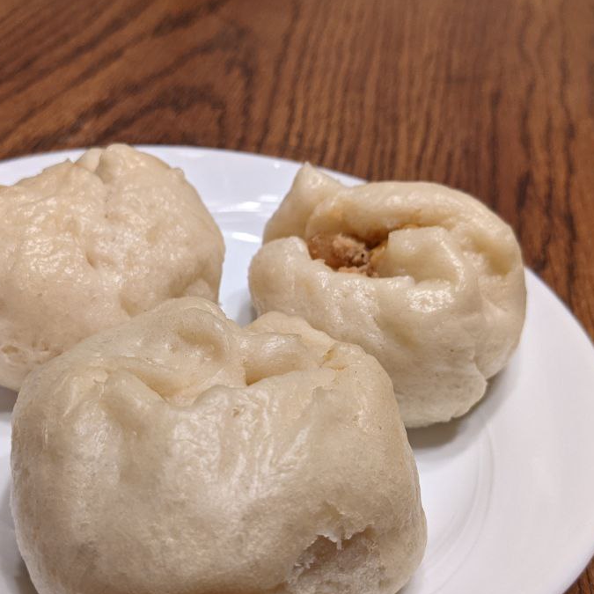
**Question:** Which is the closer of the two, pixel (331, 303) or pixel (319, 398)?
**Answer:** Pixel (319, 398).

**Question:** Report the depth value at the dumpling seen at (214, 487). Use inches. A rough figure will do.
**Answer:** 10 inches.

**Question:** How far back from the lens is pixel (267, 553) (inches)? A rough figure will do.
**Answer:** 10 inches.

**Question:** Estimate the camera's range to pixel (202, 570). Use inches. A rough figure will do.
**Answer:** 9 inches.

